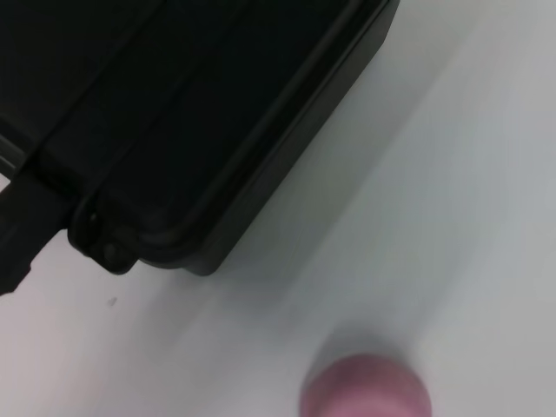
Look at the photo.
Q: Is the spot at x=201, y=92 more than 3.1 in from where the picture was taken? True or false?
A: true
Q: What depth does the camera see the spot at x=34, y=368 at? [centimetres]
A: It's 29.7 cm away.
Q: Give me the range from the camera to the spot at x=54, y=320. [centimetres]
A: 30.2 cm, roughly.
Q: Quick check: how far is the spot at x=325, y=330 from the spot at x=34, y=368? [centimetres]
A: About 16.1 cm apart.
